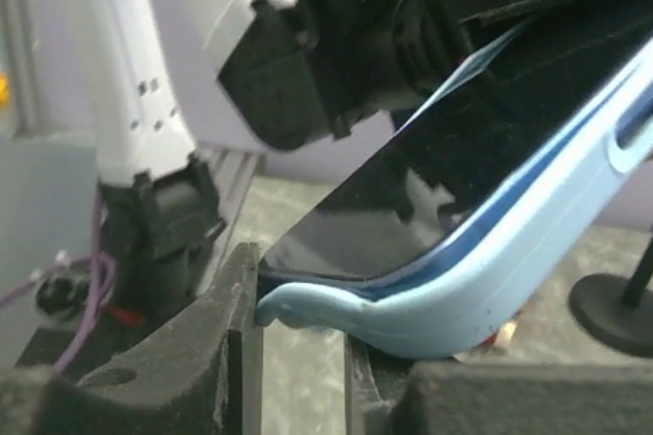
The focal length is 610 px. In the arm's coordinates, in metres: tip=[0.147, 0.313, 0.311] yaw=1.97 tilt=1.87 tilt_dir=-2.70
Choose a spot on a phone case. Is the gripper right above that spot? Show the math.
Phone case: pixel (584, 179)
Where the gripper would land: below the image
Error right in the image ~ 0.034 m
Error up in the image ~ -0.044 m, after correcting for the viewing angle (in raw pixels, the point is above the landing spot)
Image right, in the arm's axes = (cos(yaw), sin(yaw)) = (cos(1.97), sin(1.97)) = (-0.389, 0.921)
Image up, in the arm's axes = (-sin(yaw), cos(yaw)) = (-0.921, -0.389)
Move = error right * image right + error up * image up = 0.034 * (-0.389, 0.921) + (-0.044) * (-0.921, -0.389) = (0.027, 0.048) m
Goal = tip + move = (0.147, 0.313) + (0.027, 0.048) = (0.174, 0.361) m
Length of the move = sqrt(0.027**2 + 0.048**2) = 0.055 m
Lined up (within 0.02 m)? 0.055 >= 0.02, so no
